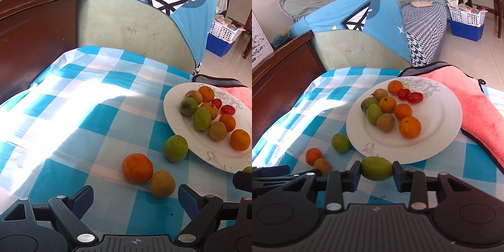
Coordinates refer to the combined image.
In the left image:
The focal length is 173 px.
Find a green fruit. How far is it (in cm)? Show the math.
Location: (175, 148)
Edges: (171, 162), (180, 135)
Apparent size = sqrt((180 - 171)**2 + (162 - 135)**2) = 28 px
Real size ~ 3.3 cm
Depth = focal length * real size / apparent size = 173 * 3.3 / 28 = 20.4 cm
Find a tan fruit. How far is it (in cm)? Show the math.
Location: (162, 184)
Edges: (155, 172), (168, 196)
Apparent size = sqrt((168 - 155)**2 + (196 - 172)**2) = 27 px
Real size ~ 2.8 cm
Depth = focal length * real size / apparent size = 173 * 2.8 / 27 = 17.9 cm
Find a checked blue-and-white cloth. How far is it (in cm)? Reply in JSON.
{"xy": [95, 116], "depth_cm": 23.8}
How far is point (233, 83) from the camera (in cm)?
32.9
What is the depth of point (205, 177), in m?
0.204
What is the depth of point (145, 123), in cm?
24.6
